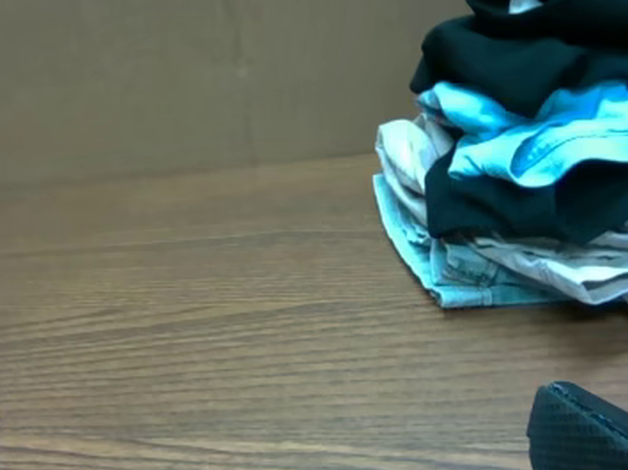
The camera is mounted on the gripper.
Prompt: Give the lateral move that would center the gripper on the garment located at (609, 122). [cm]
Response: I'd say 18.5 cm to the right.

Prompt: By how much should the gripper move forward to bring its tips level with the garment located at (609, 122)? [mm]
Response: Roughly 223 mm ahead of the tips.

